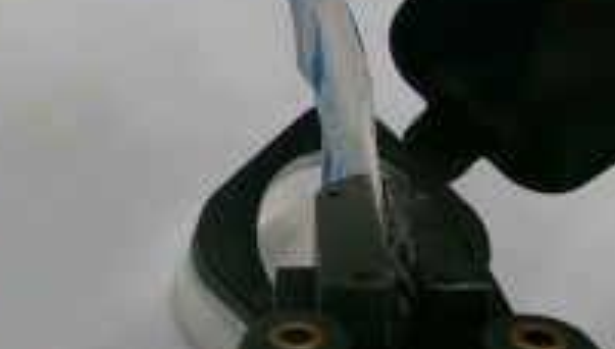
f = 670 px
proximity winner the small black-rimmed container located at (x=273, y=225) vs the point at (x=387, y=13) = The small black-rimmed container located at (x=273, y=225).
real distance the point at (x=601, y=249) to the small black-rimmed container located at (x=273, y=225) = 20.0 centimetres.
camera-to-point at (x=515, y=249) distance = 30.3 centimetres.
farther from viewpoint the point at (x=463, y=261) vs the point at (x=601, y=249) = The point at (x=601, y=249).
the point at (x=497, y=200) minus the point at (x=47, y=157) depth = 5.3 centimetres.
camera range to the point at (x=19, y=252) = 23.9 centimetres.
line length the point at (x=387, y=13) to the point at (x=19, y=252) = 20.6 centimetres.
